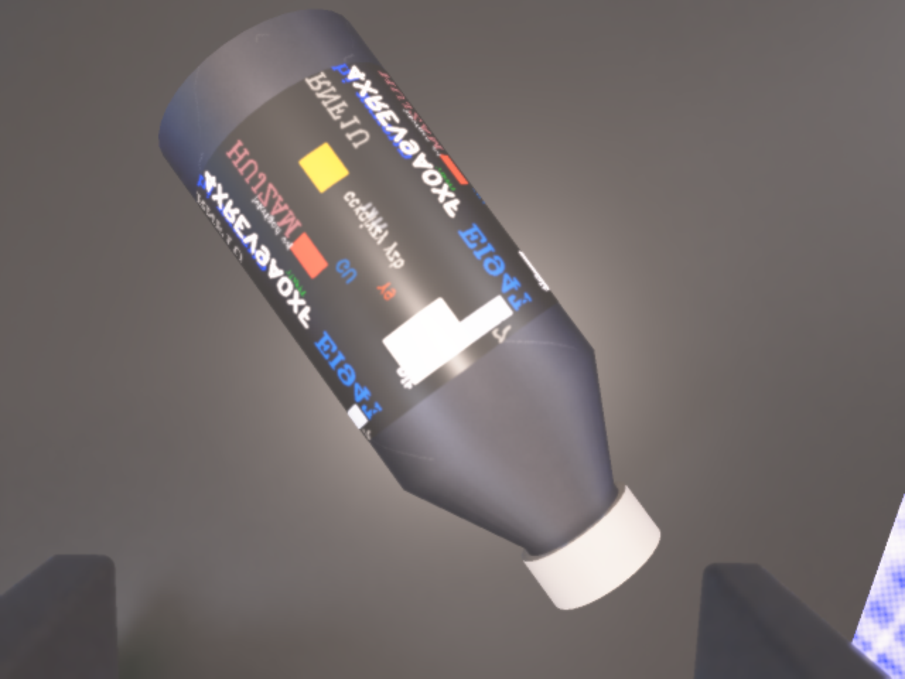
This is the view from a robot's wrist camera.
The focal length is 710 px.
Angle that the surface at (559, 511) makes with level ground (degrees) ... 28
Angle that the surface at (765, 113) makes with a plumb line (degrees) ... 90
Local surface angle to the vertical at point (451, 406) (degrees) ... 76
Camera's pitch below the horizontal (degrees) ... 87
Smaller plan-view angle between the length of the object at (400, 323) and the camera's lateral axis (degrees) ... 54
